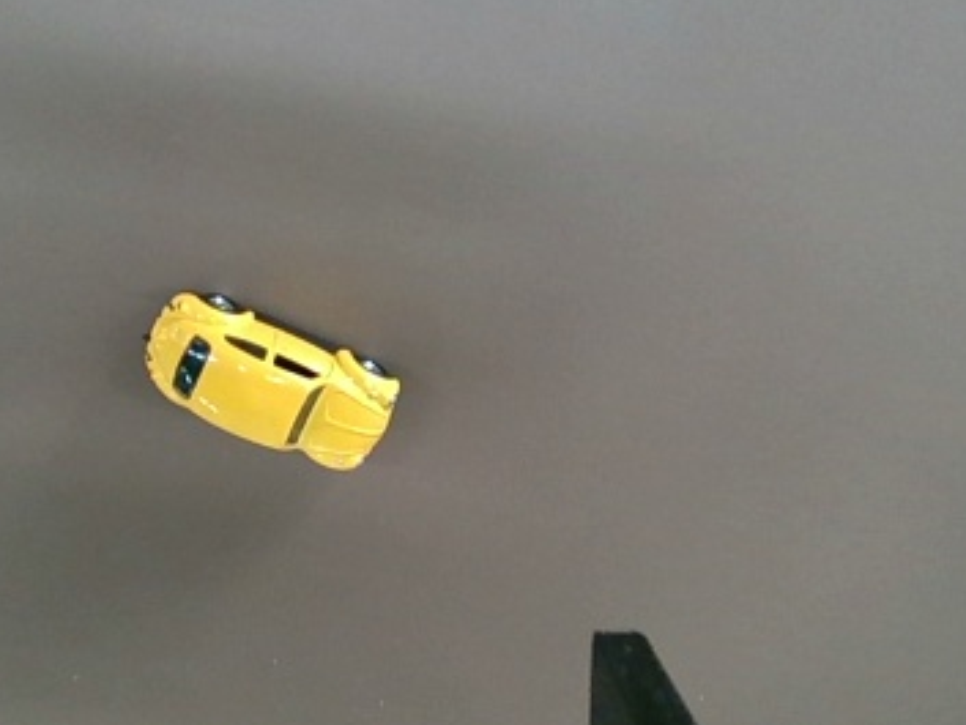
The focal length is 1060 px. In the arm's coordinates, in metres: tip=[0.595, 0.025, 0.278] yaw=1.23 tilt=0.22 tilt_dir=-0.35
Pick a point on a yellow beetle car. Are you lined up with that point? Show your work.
Yellow beetle car: at (239, 370)
Spot straight below the gripper: (323, 192)
Offset right in the image ≈ -0.034 m
Offset up in the image ≈ -0.063 m
Image right, in the arm's axes = (cos(yaw), sin(yaw)) = (cos(1.23), sin(1.23)) = (0.334, 0.942)
Image up, in the arm's axes = (-sin(yaw), cos(yaw)) = (-0.942, 0.334)
Move = offset right * image right + offset up * image up = -0.034 * (0.334, 0.942) + (-0.063) * (-0.942, 0.334) = (0.048, -0.053) m
New position = tip + move = (0.595, 0.025) + (0.048, -0.053) = (0.643, -0.028) m
Length of the move = sqrt(0.048^2 + (-0.053)^2) = 0.072 m
Lined up (within 0.02 m)? 0.072 >= 0.02, so no
